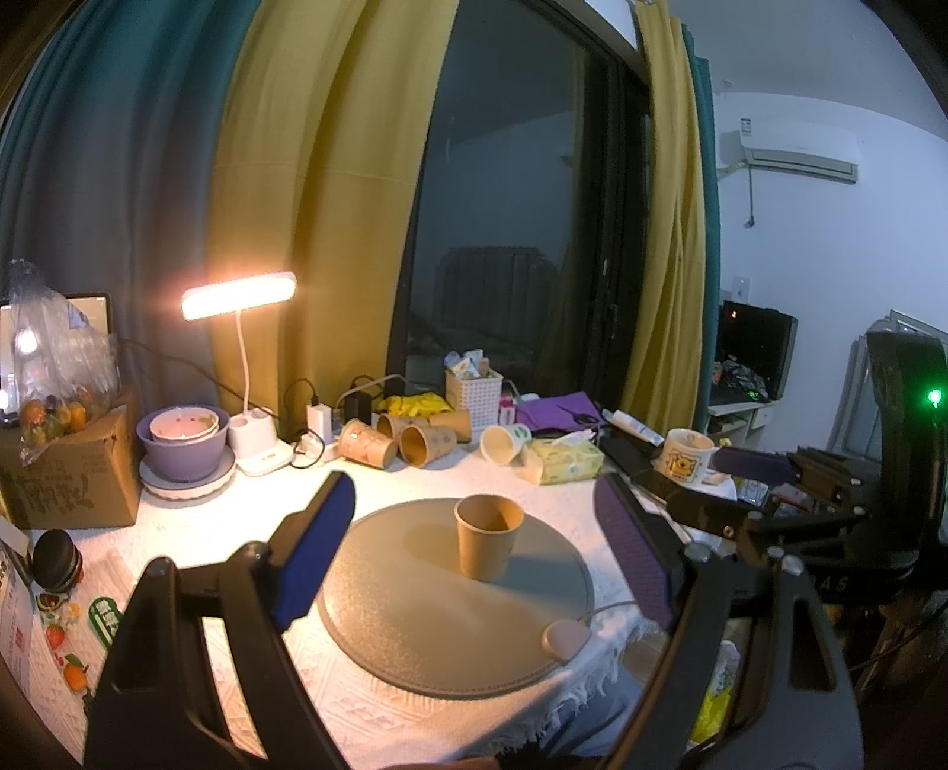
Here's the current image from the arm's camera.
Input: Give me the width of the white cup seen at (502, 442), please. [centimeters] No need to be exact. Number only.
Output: 8
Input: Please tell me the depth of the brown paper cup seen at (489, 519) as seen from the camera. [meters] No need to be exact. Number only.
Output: 0.39
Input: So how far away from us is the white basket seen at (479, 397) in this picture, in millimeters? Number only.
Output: 750
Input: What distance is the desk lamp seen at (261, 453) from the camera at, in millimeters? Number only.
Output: 534
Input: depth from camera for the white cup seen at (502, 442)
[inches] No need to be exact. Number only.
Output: 25
